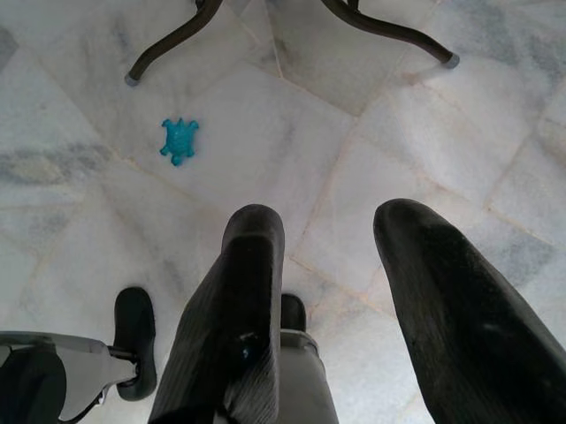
- Estimate the camera's range to the point at (391,103). Roughly is fine. Answer in a sentence.
- The point at (391,103) is at a depth of 65 centimeters.
- I need to know: is the point at (532,226) over 100 centimeters from the camera?
- no
- Give me the range from the camera to the point at (483,208). Roughly is fine. Answer in a sentence.
- Seen from the camera, the point at (483,208) lies at a depth of 63 centimeters.
- How far are the point at (560,274) and the point at (394,172) from each other? Roughly is fine. Answer in a sentence.
- The 3D distance between the point at (560,274) and the point at (394,172) comes to 33 centimeters.
- What depth does the camera see the point at (343,297) at? Roughly is fine. Answer in a sentence.
- The z-distance from the camera to the point at (343,297) is 62 centimeters.
